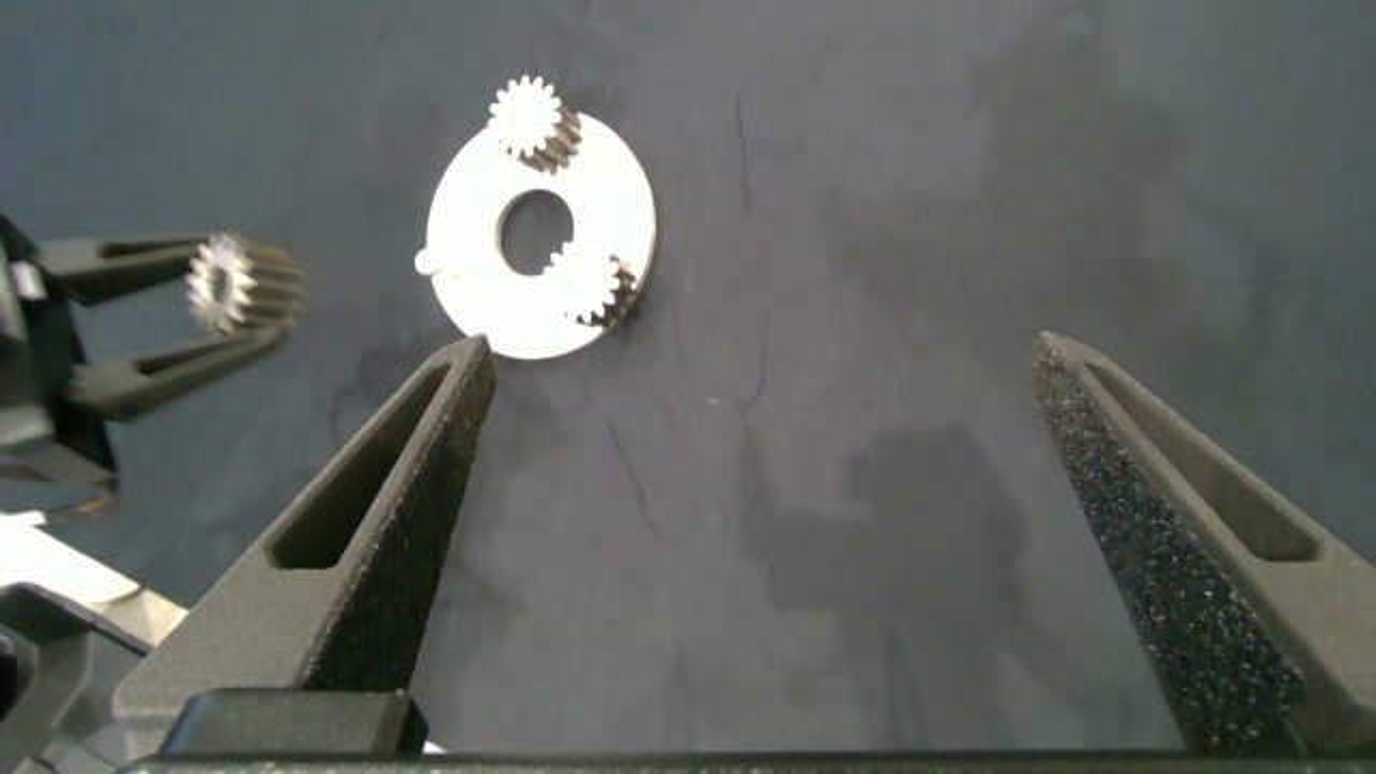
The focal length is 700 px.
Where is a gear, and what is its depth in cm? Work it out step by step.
Location: (532, 121)
Opposite edges: (507, 153), (561, 99)
Size in the image = √((561 − 507)² + (153 − 99)²) = 76 px
Actual size ≈ 3.9 cm
Depth = focal length × actual size / size in the image = 700 × 3.9 / 76 = 35.9 cm
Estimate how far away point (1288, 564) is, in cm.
7.5
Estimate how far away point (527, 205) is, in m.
0.394
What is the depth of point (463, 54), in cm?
40.9
